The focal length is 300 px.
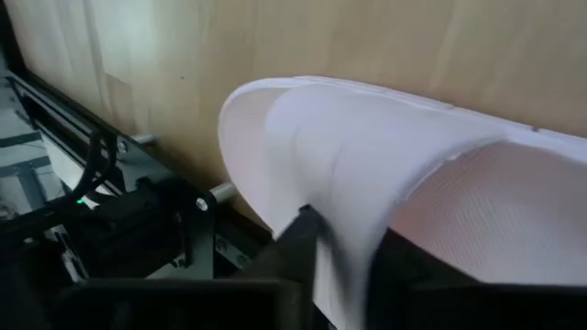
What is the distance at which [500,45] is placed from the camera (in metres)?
0.09

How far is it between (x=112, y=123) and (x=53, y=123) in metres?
0.13

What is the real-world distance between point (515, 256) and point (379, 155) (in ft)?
0.21

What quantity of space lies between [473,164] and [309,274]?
72 mm

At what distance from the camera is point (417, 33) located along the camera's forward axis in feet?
0.35

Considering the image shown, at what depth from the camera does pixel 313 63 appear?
5.37 inches

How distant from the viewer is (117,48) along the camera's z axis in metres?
0.24

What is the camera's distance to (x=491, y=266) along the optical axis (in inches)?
4.28

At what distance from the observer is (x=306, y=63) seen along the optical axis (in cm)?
13.8

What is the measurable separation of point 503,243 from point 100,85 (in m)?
0.33

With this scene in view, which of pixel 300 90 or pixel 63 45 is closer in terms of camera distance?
pixel 300 90

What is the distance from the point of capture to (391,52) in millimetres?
115

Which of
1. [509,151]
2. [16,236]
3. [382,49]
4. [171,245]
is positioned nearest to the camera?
[509,151]

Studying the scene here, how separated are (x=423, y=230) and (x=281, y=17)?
11.3 cm

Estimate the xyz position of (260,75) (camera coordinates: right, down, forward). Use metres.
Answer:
(-0.019, -0.049, 0.156)

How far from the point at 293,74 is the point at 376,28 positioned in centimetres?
4.4

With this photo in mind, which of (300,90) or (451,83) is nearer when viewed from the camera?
(451,83)

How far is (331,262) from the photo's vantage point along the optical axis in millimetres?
96

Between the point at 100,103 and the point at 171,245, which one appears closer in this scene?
the point at 171,245

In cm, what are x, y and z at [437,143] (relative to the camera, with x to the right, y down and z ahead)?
(4.0, -0.7, 8.3)

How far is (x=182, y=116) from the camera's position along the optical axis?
215 mm

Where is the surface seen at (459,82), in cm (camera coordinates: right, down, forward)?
(5.8, -3.0, 10.4)

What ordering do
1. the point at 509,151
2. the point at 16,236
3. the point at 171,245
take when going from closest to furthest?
the point at 509,151
the point at 16,236
the point at 171,245
